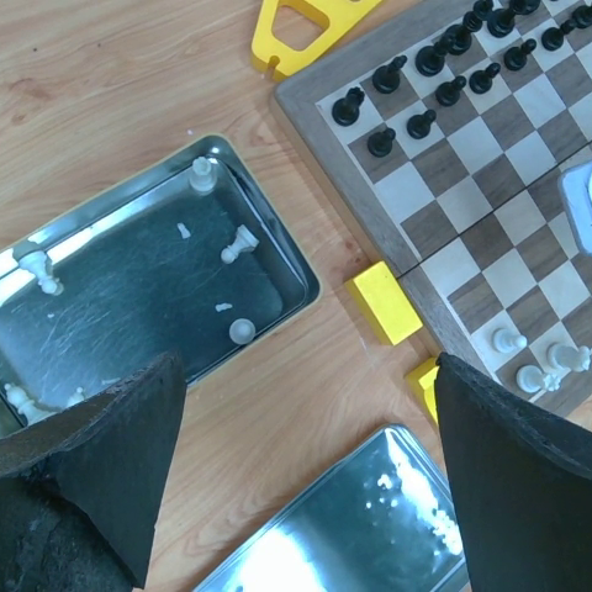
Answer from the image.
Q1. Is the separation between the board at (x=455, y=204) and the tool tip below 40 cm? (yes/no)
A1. yes

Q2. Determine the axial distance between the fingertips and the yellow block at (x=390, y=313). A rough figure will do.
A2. 13 cm

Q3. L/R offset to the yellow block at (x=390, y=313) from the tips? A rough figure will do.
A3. right 5 cm

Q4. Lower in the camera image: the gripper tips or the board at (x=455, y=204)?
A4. the gripper tips

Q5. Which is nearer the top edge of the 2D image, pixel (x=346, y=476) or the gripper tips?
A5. the gripper tips

